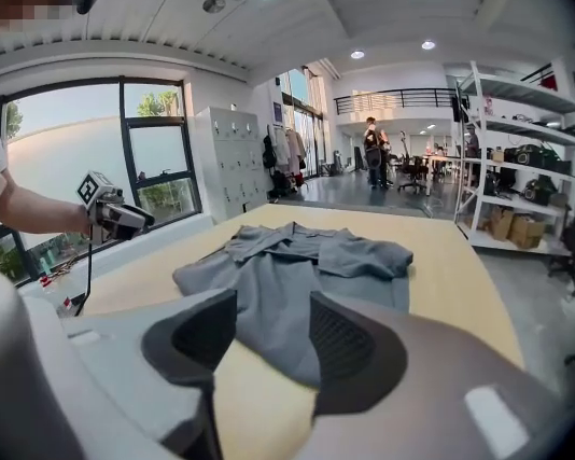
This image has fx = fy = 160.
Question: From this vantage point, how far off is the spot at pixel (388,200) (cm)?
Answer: Roughly 265.0 centimetres.

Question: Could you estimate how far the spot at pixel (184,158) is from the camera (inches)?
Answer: Roughly 81.1 inches.

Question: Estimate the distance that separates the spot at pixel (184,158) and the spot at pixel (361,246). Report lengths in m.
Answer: Roughly 2.679 metres.

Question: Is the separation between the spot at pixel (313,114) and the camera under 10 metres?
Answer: Yes.

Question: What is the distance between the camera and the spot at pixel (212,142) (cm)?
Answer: Roughly 172.0 centimetres.

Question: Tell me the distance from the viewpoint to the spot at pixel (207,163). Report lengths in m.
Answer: Roughly 1.927 metres.

